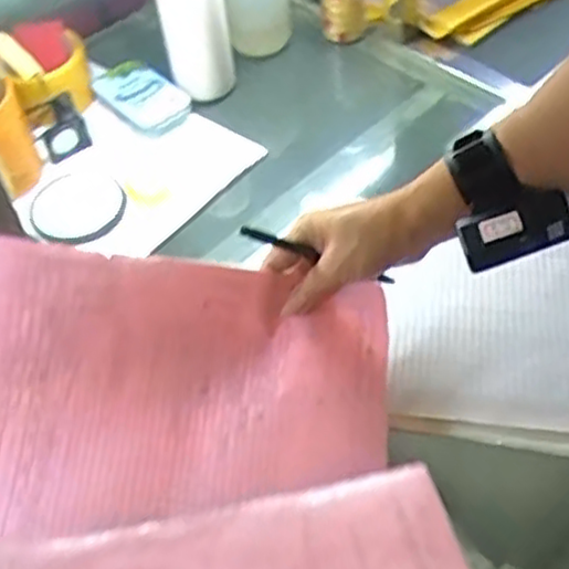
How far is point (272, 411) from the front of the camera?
0.55m

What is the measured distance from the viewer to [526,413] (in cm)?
58.2

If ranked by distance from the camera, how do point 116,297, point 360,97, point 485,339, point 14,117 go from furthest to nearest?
point 360,97, point 14,117, point 485,339, point 116,297

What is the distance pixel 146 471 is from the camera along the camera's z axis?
21.58 inches

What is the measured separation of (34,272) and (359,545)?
283 millimetres

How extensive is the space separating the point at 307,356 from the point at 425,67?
1.783 feet

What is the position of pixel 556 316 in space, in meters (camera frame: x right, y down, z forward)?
(0.220, 0.026, 0.630)

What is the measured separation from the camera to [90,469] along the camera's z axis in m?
0.55

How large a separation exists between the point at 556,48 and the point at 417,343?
2.657 feet

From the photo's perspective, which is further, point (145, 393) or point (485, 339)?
point (485, 339)

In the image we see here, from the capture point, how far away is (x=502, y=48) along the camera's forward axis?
114.2cm

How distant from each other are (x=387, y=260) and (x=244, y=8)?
0.42m

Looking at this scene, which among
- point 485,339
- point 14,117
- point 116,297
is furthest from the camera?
point 14,117

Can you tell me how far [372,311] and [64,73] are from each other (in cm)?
43.6

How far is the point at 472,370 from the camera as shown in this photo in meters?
0.61

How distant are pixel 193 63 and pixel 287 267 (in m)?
0.34

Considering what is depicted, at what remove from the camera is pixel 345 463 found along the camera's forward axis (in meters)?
0.54

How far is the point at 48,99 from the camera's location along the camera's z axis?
805mm

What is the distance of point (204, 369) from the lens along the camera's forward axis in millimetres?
567

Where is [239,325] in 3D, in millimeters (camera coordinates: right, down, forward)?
(-32, 29, 571)

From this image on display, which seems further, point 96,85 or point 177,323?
point 96,85

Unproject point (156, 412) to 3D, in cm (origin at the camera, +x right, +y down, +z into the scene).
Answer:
(-8.9, 8.9, 56.1)

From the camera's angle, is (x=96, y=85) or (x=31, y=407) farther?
(x=96, y=85)
